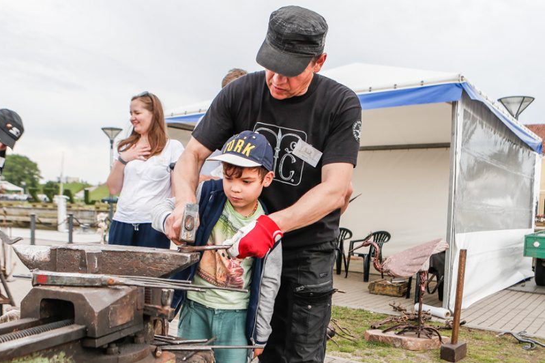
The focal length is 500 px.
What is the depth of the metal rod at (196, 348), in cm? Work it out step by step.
Opposite edges: (179, 350), (214, 343)
True size: about 10.6 cm
Apparent size = sqrt((214 - 179)^2 + (350 - 343)^2) = 36 px
Distance from the camera = focal length * true size / apparent size = 500 * 10.6 / 36 = 147.2 cm
